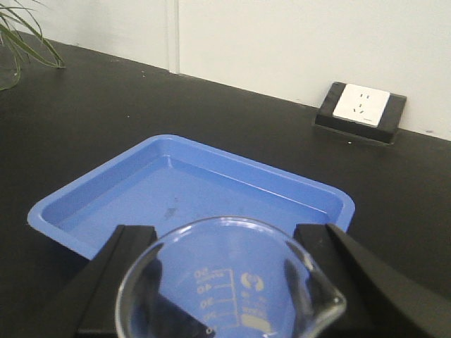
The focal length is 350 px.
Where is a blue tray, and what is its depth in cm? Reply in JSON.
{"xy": [170, 182], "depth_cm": 50.9}
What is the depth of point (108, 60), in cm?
101.7
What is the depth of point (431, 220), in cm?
47.6
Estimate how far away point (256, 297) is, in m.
0.111
